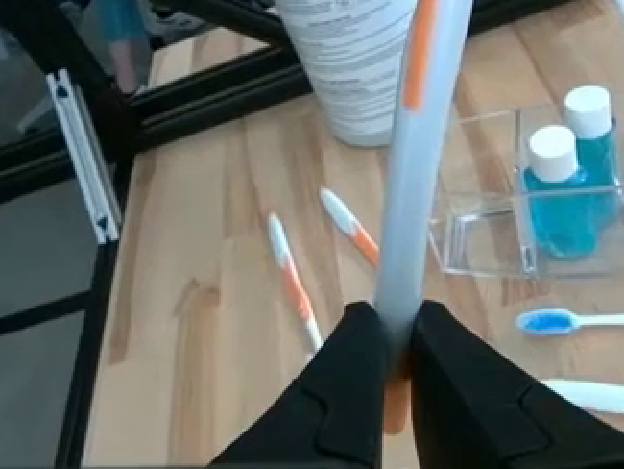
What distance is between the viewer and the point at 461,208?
1.405 feet

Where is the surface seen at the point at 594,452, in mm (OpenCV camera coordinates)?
(27, 21, 59)

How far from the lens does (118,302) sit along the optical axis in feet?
1.623

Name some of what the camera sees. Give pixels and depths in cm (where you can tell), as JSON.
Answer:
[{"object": "white-orange toothbrush", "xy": [423, 102], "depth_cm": 9.9}, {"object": "clear tumbler", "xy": [609, 179]}, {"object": "blue toothpaste tube", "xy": [565, 189], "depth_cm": 32.2}]

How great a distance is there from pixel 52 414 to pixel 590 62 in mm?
1511

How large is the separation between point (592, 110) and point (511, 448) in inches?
11.80

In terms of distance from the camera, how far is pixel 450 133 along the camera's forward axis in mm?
481

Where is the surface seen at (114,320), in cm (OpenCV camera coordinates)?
(-15.0, 6.5, 48.5)

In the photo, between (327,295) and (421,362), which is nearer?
(421,362)

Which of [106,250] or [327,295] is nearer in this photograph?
[327,295]

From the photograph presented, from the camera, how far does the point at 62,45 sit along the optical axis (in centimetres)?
53.1

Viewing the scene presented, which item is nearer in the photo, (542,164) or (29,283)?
(542,164)

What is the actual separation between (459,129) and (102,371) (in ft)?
1.051

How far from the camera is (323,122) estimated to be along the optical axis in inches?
21.63

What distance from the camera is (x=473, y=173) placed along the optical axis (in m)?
0.446

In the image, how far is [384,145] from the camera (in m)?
0.498

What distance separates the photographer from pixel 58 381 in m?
1.645

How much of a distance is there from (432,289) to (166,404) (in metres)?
0.190
